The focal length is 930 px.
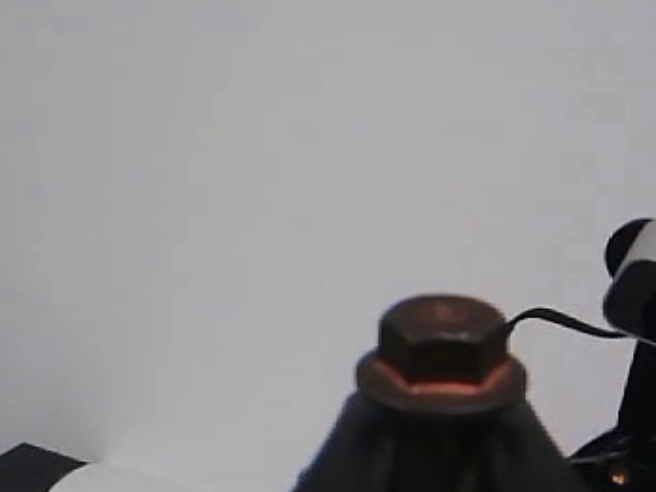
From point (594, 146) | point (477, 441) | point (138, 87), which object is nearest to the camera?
point (477, 441)

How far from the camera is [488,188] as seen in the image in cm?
63.6

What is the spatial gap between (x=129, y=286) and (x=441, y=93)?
309 mm

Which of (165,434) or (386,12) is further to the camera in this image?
(165,434)

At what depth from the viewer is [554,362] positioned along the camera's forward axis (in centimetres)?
65.0

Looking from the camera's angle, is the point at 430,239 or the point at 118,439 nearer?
the point at 430,239

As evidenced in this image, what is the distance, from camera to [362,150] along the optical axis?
2.175ft

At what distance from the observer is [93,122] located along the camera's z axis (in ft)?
2.43

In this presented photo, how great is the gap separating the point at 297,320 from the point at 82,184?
0.20 m

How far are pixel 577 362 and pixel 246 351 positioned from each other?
260mm

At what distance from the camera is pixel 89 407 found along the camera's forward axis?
2.716ft

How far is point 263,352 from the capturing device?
2.443 feet

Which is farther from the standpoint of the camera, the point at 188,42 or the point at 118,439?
the point at 118,439

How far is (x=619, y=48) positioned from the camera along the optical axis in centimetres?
57.6

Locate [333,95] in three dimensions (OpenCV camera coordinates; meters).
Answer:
(0.004, -0.107, 0.659)

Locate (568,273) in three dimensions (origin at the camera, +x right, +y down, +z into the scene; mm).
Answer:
(165, 19, 633)

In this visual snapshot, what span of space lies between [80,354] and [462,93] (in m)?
0.40

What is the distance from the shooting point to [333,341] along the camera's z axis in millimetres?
718

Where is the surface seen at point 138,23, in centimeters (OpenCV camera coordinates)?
(-13.9, -16.4, 70.0)

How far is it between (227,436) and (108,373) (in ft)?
0.38

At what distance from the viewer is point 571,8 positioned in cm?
57.9

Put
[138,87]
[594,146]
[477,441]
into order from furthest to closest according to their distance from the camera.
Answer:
[138,87] → [594,146] → [477,441]

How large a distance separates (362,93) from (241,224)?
144mm
